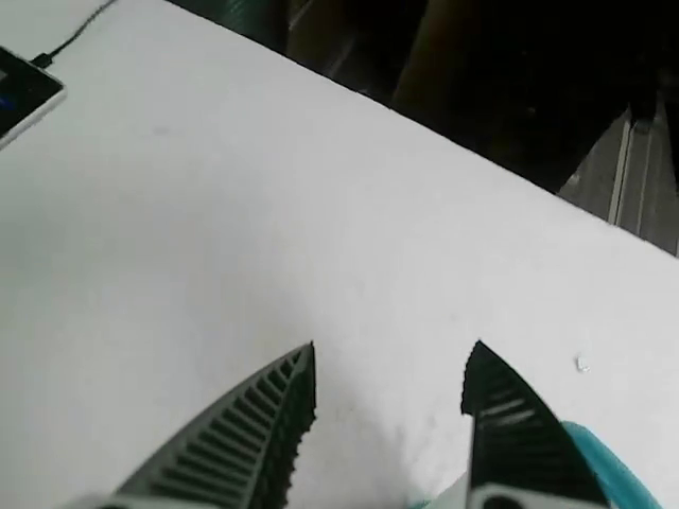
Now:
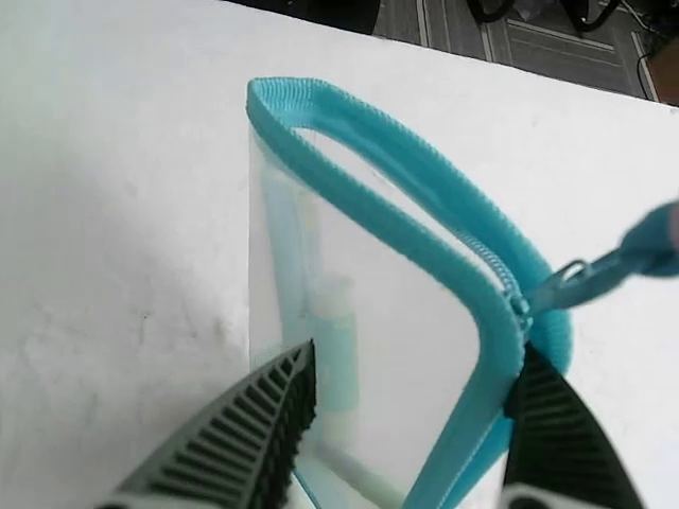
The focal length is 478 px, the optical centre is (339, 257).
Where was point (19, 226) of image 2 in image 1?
[279, 268]
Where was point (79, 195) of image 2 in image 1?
[327, 258]
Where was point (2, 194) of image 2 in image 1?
[275, 238]
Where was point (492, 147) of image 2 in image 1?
out of view
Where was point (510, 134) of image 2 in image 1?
out of view
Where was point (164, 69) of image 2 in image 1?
[420, 175]
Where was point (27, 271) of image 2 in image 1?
[274, 306]
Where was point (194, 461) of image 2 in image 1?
on the gripper
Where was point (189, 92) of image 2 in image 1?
[433, 200]
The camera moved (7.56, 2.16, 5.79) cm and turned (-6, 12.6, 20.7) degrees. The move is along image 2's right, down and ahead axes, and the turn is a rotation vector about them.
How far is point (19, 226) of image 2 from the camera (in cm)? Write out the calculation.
In image 1: (279, 268)
Lens distortion: small
With the camera's turn undone = (279, 268) rotated by (6, -12.6, -20.7) degrees = (169, 259)
Shift in x = 169 − 19 = 150 px
Pixels from centre = 169 − 339 = -170 px
Depth = (focal length × move right − pixels from centre × move ahead) ÷ shift = (478 × 7.56 − (-170) × 5.79) ÷ 150 = (3613.68 − (-984.3)) ÷ 150 = 4597.98 ÷ 150 = 30.7 cm
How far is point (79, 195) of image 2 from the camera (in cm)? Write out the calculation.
In image 1: (327, 258)
Lens distortion: small
With the camera's turn undone = (327, 258) rotated by (6, -12.6, -20.7) degrees = (213, 232)
Shift in x = 213 − 79 = 134 px
Pixels from centre = 213 − 339 = -126 px
Depth = (focal length × move right − pixels from centre × move ahead) ÷ shift = (478 × 7.56 − (-126) × 5.79) ÷ 134 = (3613.68 − (-729.54)) ÷ 134 = 4343.22 ÷ 134 = 32.4 cm
